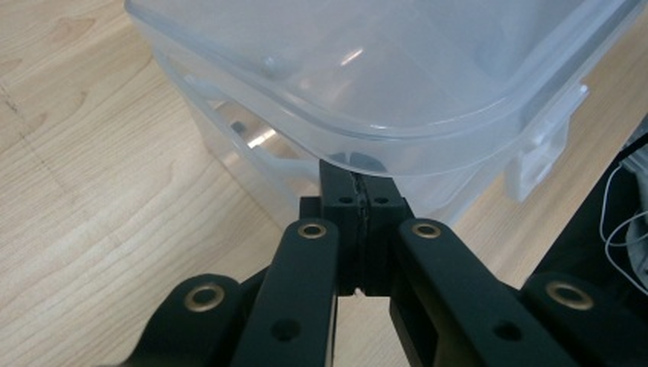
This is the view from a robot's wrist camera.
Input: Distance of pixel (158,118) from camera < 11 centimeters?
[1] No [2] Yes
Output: [1]
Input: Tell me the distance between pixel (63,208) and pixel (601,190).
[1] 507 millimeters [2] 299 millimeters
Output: [1]
